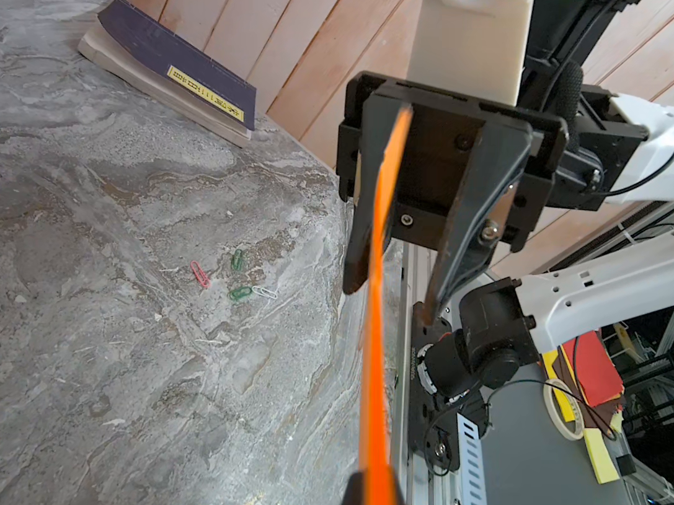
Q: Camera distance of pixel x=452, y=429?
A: 46.0 centimeters
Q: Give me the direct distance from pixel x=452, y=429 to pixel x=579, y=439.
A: 33.0 centimeters
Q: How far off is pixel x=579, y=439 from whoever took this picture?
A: 64.1 centimeters
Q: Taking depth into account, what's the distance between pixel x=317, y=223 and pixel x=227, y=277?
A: 16.0 centimeters
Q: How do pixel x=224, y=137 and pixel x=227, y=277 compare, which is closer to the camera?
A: pixel x=227, y=277
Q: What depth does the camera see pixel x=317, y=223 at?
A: 52.7 centimeters
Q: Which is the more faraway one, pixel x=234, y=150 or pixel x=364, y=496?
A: pixel x=234, y=150
